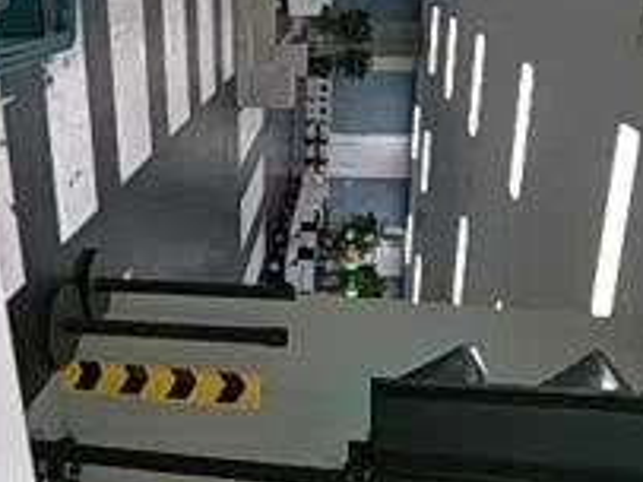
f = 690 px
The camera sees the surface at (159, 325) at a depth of 8.3 ft.
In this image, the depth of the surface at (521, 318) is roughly 10.5 ft.
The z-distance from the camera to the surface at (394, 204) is 46.7 ft.
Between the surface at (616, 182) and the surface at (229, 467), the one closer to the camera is the surface at (229, 467).
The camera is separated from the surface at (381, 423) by 6.0 ft.
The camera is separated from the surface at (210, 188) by 18.1 ft.
